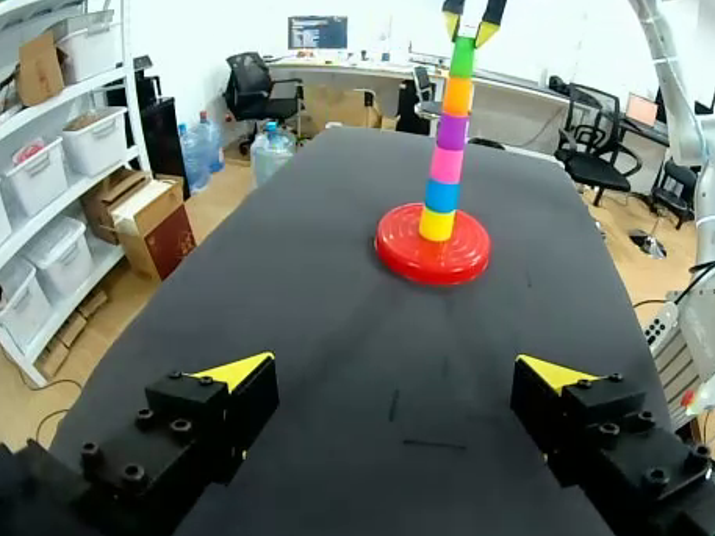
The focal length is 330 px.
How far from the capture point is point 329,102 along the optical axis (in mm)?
2245

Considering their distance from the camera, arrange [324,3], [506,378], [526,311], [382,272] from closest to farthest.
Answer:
[506,378], [526,311], [382,272], [324,3]

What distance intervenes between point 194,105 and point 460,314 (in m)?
2.977

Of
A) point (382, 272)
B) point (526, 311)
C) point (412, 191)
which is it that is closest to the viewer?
point (526, 311)

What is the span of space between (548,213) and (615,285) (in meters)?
0.227

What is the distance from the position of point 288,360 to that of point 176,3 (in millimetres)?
2920

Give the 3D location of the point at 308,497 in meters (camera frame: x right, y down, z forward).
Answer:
(-0.049, 0.195, 0.229)

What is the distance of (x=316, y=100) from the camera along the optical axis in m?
2.290

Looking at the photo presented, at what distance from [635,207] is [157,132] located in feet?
13.859

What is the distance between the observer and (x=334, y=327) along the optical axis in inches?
14.94

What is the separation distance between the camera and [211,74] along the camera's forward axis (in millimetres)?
2427

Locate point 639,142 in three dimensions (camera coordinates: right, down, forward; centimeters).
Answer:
(266.1, -117.4, 212.5)

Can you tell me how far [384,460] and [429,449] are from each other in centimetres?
4.2

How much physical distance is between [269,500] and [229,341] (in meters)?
0.190

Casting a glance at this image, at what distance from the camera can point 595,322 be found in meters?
0.352

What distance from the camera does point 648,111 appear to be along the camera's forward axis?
71.89 inches

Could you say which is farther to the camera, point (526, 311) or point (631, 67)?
point (631, 67)

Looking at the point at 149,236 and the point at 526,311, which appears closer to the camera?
the point at 526,311

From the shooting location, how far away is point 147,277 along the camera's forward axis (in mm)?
1587

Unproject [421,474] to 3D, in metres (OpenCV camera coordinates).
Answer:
(0.048, 0.181, 0.243)

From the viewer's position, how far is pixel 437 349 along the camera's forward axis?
0.349 m

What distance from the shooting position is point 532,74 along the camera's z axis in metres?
2.393

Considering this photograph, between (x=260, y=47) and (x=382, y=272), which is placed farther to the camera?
(x=260, y=47)
